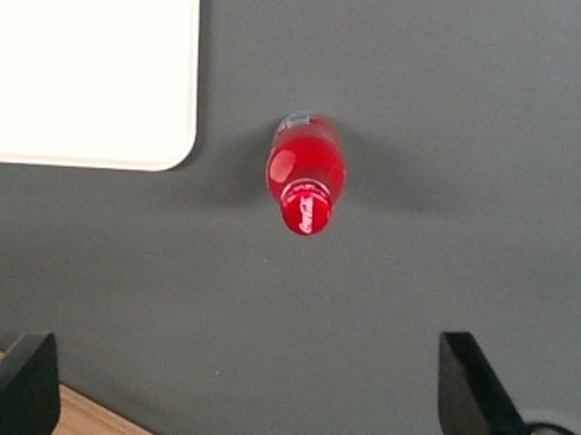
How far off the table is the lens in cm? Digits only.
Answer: 52.3
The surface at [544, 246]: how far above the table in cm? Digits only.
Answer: 0.0
